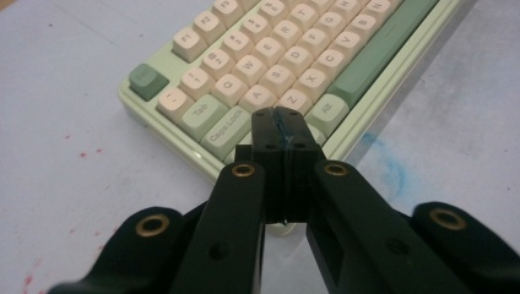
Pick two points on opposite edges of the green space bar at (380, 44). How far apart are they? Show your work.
True size ≈ 1.8 cm
Endpoints: (372, 38), (394, 55)
Apparent size = √((394 - 372)² + (55 - 38)²) = 28 px
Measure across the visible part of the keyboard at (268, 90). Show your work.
True size ≈ 17.3 cm
Endpoints: (119, 90), (394, 90)
Apparent size = 394 - 119 = 275 px
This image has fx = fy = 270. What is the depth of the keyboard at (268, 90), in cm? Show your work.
Depth = focal length · true size / apparent size = 270 · 17.3 / 275 = 17.0 cm
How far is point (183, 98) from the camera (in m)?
0.157
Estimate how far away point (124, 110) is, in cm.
20.3
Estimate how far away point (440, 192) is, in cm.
14.9
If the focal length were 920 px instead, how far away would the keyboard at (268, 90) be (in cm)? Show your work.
Depth = focal length · true size / apparent size = 920 · 17.3 / 275 = 57.9 cm
